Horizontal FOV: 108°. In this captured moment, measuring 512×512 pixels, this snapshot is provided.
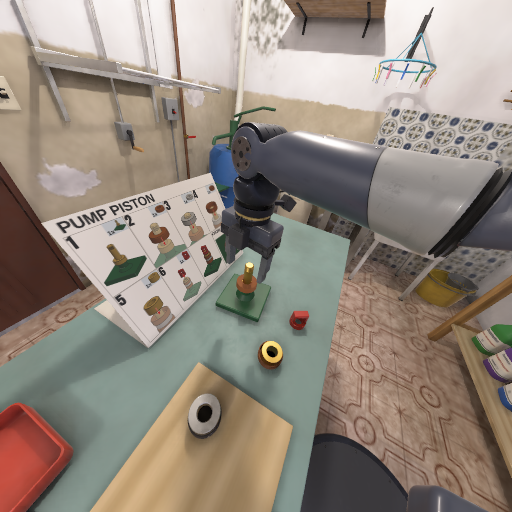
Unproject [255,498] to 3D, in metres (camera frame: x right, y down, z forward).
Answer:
(-0.001, 0.357, 0.272)

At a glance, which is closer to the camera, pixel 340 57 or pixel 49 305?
pixel 49 305

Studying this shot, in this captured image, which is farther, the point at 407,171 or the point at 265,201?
the point at 265,201

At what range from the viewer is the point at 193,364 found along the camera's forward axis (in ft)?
1.322

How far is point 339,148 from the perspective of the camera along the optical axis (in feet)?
0.563

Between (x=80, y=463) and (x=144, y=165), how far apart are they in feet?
5.784

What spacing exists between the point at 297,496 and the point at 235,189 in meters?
0.478

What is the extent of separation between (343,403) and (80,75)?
2414 millimetres

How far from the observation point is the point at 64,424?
0.309 meters

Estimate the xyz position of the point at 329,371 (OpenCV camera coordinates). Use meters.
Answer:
(0.495, 0.778, 1.245)

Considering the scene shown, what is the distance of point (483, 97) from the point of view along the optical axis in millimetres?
1355

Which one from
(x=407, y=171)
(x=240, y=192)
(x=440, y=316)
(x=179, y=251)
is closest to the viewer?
(x=407, y=171)

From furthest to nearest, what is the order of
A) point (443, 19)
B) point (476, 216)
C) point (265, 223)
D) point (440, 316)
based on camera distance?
point (440, 316) → point (443, 19) → point (265, 223) → point (476, 216)

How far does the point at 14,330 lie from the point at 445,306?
11.477 feet

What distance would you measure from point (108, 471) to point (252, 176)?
0.484m

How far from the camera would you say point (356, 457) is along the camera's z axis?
760 mm

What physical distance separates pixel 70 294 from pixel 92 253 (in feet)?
5.789

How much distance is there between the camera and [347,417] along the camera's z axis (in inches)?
41.94

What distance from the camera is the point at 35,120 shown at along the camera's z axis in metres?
0.946

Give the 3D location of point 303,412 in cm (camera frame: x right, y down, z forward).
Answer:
(9.4, 30.8, 36.4)

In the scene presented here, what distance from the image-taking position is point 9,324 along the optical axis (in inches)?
45.67

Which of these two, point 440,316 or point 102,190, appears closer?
point 102,190

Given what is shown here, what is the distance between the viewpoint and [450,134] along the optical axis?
59.58 inches
